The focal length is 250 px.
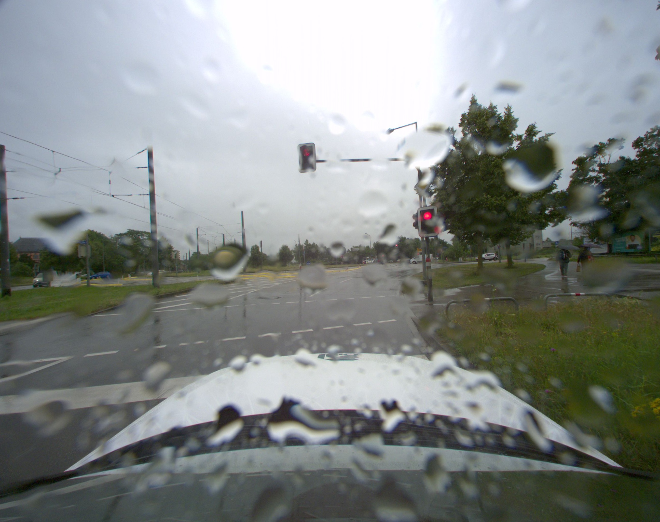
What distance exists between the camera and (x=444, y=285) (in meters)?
11.9

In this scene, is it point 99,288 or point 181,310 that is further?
point 99,288

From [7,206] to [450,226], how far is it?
29546 millimetres

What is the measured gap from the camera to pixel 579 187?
36.8 m

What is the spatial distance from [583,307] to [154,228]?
18544 mm

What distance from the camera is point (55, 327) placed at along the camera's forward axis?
6236 millimetres

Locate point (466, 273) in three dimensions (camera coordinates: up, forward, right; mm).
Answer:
(-1075, 19304, 10294)

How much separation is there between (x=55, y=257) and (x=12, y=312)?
6438 centimetres

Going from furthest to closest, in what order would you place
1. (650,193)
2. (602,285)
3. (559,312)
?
(650,193)
(602,285)
(559,312)

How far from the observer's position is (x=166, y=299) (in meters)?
10.5

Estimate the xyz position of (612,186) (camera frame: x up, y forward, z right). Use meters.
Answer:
(9.87, 34.01, 38.18)

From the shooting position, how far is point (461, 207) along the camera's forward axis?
15.4 meters

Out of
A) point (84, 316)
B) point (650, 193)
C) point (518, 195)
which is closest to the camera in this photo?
point (84, 316)

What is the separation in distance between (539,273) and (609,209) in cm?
2909

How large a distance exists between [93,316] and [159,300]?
2845 mm

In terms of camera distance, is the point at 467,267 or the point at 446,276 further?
the point at 467,267

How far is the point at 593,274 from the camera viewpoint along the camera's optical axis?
13.5 meters

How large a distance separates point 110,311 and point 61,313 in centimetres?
121

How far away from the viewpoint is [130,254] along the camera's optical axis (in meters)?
70.0

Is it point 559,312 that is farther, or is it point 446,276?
point 446,276

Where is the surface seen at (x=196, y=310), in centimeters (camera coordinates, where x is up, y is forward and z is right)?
(-159, 790, -443)

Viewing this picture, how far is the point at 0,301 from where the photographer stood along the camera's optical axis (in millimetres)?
13083

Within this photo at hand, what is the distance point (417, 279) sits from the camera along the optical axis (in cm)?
1524
